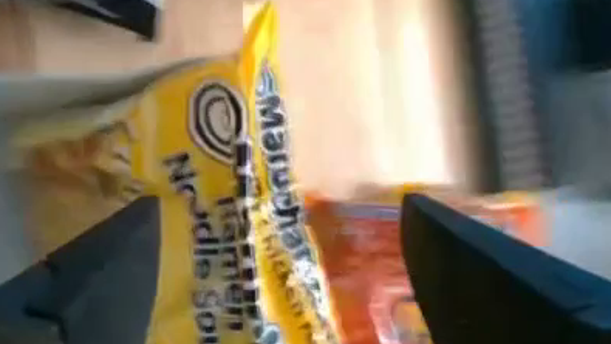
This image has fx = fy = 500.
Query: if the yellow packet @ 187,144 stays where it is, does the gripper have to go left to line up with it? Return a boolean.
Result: True
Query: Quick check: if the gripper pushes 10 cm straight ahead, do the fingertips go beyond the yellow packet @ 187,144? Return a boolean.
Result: True
